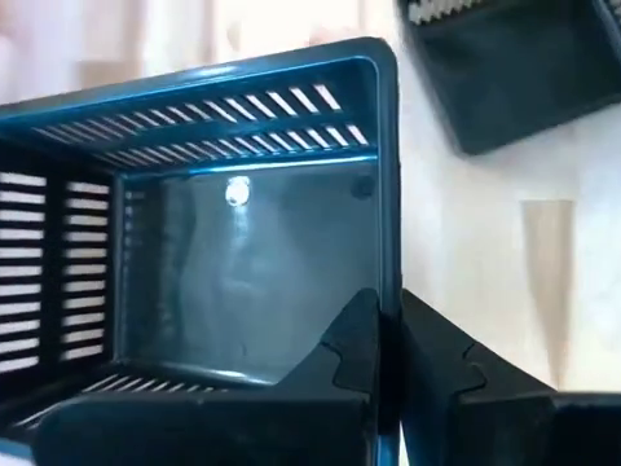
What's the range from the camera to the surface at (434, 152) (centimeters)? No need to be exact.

25cm

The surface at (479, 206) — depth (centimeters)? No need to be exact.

24cm

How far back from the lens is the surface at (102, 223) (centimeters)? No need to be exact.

20cm

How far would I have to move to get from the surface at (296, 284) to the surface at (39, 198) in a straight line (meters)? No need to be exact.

0.11m

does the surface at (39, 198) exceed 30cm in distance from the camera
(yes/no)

no

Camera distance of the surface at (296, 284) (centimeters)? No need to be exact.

17cm

